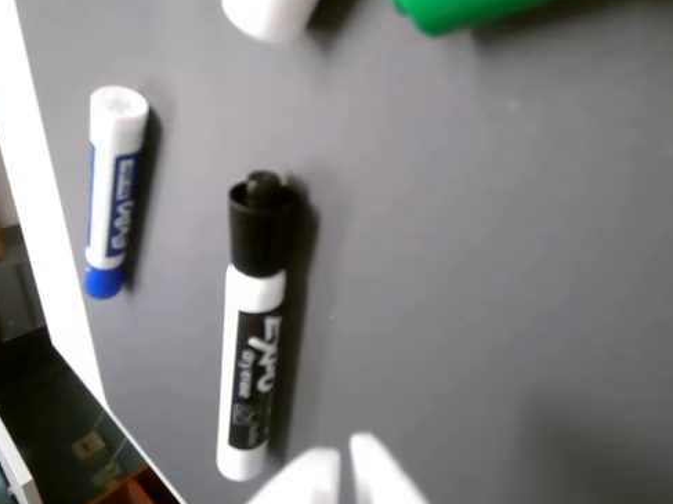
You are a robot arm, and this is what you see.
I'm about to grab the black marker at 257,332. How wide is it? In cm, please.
1.7 centimeters
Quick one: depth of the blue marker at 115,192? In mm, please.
193 millimeters
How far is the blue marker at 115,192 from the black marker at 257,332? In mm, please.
94 millimeters
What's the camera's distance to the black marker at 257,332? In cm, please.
13.9 centimeters
